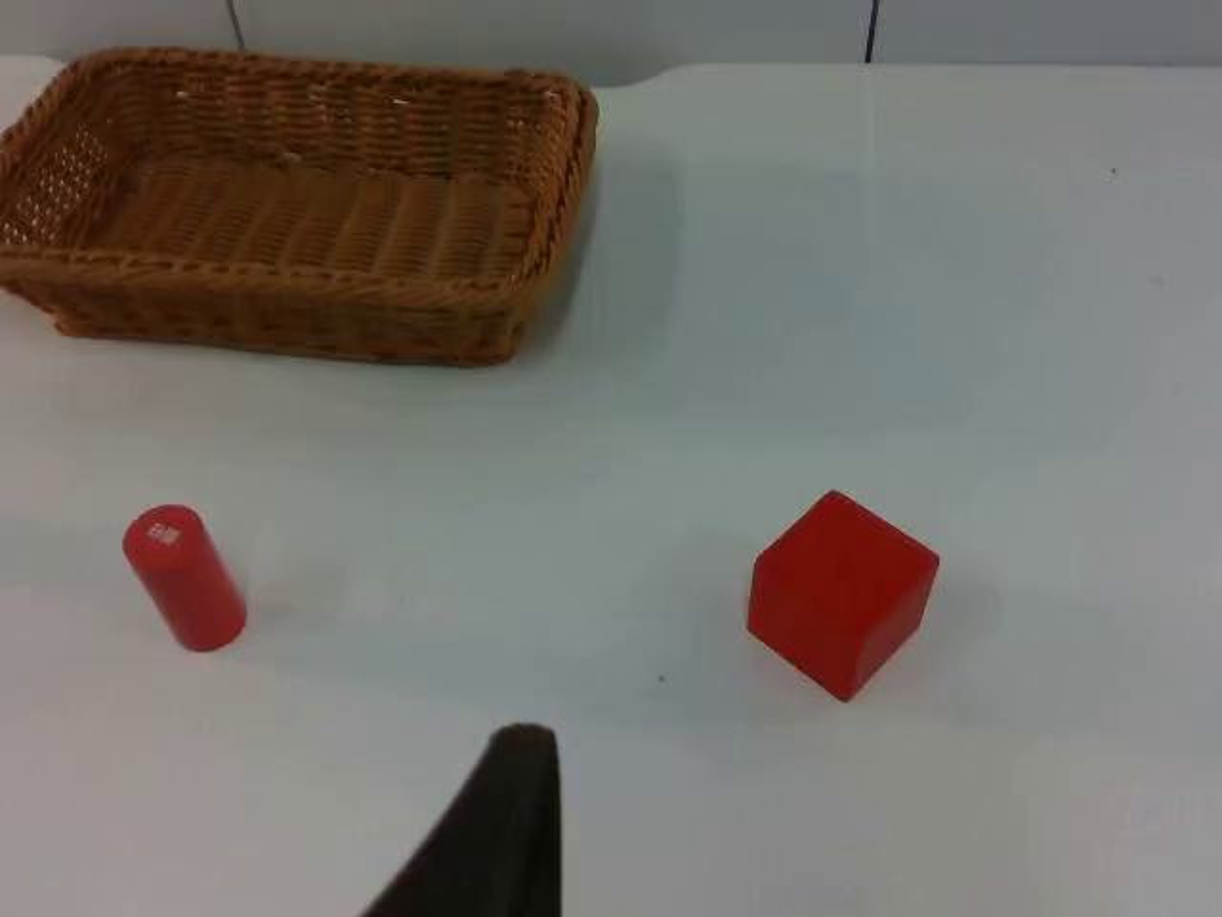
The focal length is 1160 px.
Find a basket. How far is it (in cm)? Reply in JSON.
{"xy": [296, 201], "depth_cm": 66.2}
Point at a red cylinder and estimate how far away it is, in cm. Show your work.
Position in the image: (184, 575)
Edges: (151, 598), (220, 558)
Apparent span = √((220 − 151)² + (598 − 558)²) = 80 px
Real span ≈ 2.9 cm
Depth = focal length × real span / apparent span = 1160 × 2.9 / 80 = 42.0 cm
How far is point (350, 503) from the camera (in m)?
0.518
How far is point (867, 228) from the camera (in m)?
0.629
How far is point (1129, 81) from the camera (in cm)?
71.0
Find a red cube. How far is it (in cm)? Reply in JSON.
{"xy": [841, 595], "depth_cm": 41.6}
